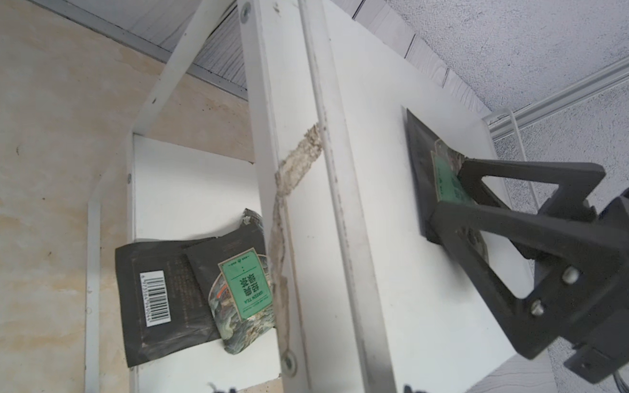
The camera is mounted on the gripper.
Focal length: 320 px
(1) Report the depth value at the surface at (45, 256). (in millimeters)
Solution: The surface at (45, 256) sits about 316 millimeters away.
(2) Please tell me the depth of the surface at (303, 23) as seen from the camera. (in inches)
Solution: Roughly 4.1 inches.
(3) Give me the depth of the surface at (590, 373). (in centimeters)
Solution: The camera is 13.1 centimeters from the surface at (590, 373).
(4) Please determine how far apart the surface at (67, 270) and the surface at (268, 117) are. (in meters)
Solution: approx 0.330 meters
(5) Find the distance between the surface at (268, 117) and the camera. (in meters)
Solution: Close to 0.120 meters.
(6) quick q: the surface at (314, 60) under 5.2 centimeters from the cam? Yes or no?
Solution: no
